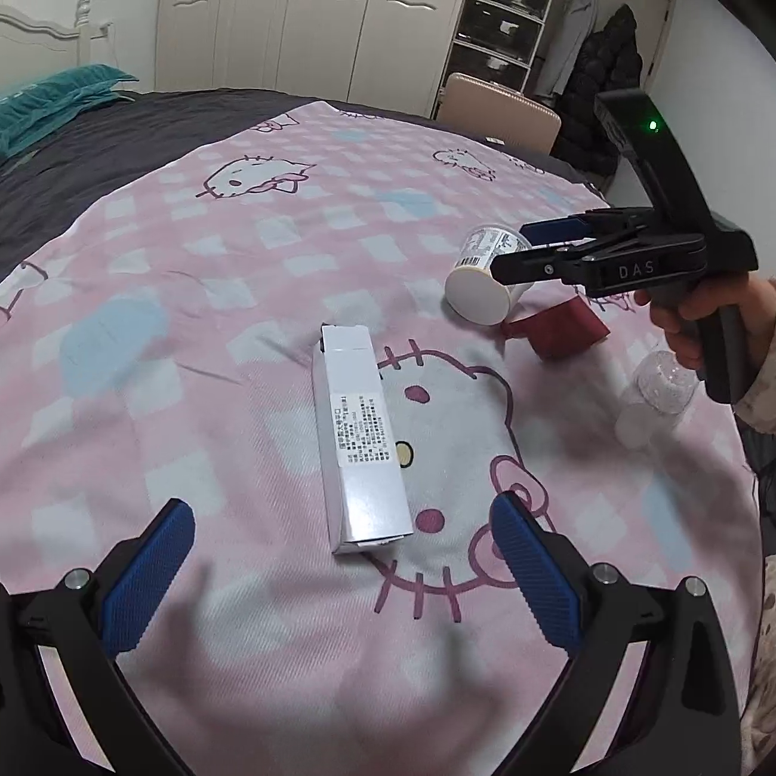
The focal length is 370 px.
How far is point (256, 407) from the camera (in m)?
0.187
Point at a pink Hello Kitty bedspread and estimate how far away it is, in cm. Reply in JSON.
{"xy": [135, 368], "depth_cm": 19.1}
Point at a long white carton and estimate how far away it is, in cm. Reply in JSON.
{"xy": [368, 510], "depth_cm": 14.8}
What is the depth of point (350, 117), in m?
0.689
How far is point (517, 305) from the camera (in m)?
0.285
